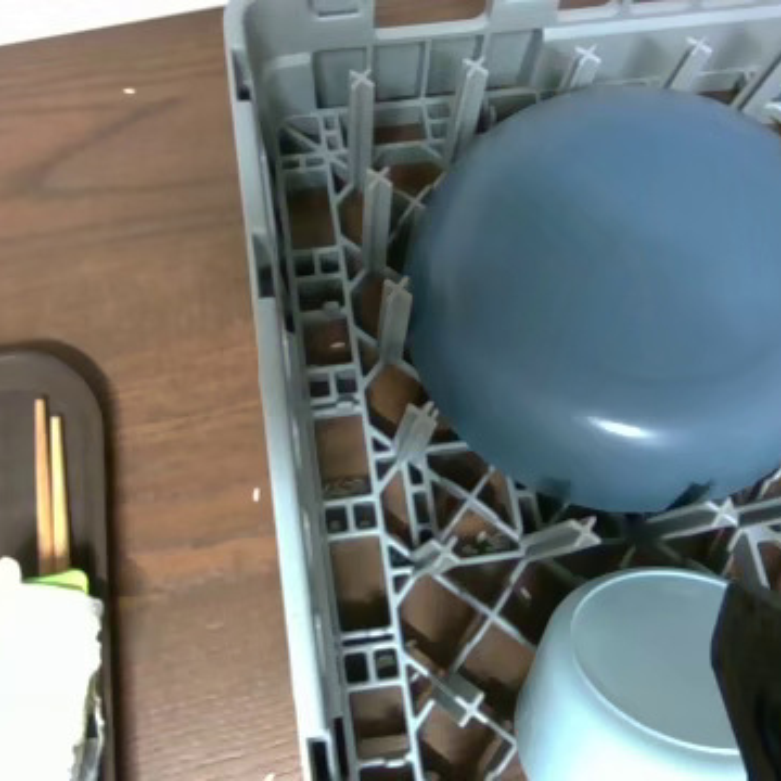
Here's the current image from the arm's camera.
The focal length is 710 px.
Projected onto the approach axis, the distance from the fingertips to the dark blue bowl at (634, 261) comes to 20.5 centimeters.
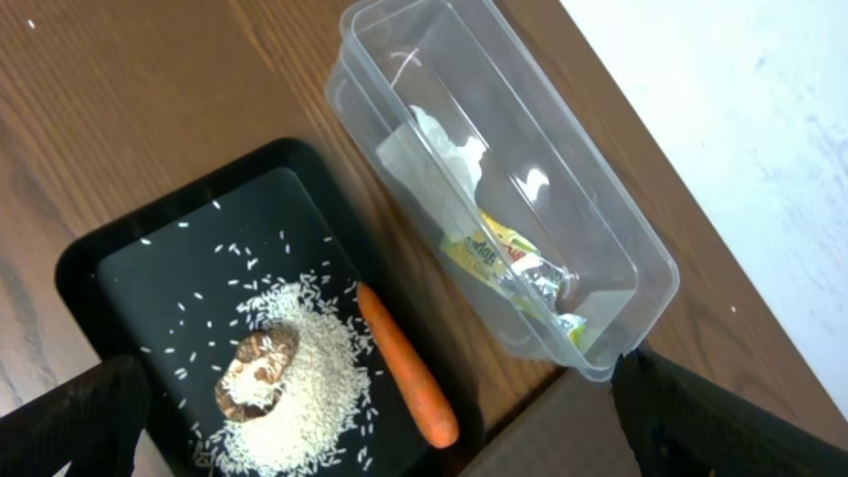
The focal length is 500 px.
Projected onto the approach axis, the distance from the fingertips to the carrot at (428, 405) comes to 19.3 centimeters.
